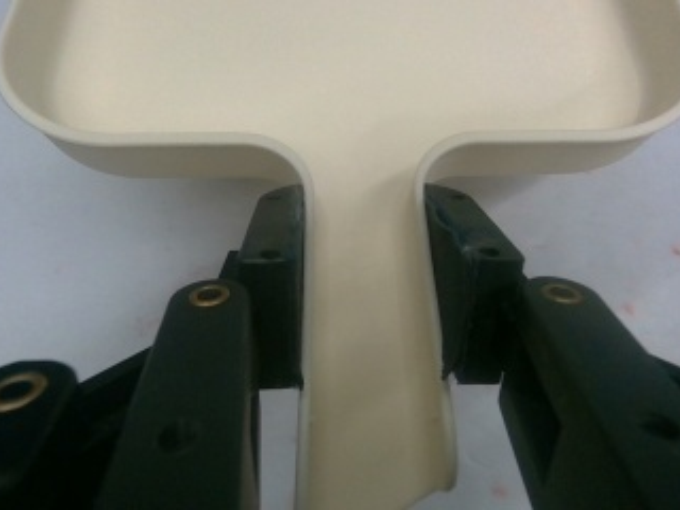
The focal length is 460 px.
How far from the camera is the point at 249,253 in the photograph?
0.073 metres

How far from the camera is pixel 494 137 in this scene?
95 millimetres

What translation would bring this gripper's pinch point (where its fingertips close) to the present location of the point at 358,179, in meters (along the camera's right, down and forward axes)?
(0.000, -0.014, 0.003)

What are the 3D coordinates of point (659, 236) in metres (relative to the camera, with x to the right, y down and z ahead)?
(0.114, -0.006, 0.164)

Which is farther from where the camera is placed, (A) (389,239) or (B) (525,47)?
(B) (525,47)

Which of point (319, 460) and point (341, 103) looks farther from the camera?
point (341, 103)

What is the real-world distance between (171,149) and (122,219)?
101 millimetres

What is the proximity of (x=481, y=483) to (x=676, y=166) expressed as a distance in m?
0.137

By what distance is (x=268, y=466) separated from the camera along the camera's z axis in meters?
0.147

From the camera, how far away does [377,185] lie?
0.362 ft

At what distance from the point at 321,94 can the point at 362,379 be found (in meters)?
0.073

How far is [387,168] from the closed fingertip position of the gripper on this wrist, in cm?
1.8

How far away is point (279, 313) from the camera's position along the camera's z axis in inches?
2.85

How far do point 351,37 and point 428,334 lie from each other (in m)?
0.086

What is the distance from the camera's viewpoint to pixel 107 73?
122 millimetres

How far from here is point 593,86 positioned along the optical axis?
12.2 centimetres

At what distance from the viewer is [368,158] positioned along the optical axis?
0.371 ft

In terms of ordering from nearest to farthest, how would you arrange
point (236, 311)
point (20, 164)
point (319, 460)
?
point (236, 311)
point (319, 460)
point (20, 164)

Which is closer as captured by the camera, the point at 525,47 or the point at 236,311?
the point at 236,311

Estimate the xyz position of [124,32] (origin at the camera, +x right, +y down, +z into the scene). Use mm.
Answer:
(-60, -62, 127)

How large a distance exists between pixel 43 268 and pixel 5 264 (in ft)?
0.054

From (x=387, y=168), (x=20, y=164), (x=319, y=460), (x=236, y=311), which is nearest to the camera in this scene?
(x=236, y=311)

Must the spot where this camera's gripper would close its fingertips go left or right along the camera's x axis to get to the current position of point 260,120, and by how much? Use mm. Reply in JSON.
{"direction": "left", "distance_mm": 25}

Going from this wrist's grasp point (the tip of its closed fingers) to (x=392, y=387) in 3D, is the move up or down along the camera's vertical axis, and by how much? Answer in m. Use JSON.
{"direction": "down", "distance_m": 0.032}

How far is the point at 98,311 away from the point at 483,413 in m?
0.140

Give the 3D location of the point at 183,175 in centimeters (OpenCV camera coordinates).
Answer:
(-3.7, -1.9, 10.8)

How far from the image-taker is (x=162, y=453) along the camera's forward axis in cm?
4.3
